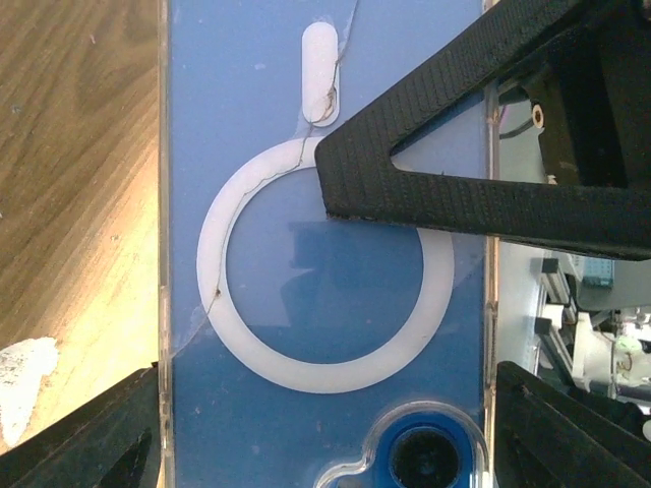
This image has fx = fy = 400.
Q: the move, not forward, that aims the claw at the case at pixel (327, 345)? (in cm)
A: 0.0 centimeters to the left / 1.6 centimeters up
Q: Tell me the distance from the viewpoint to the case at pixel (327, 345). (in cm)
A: 8.6 centimeters
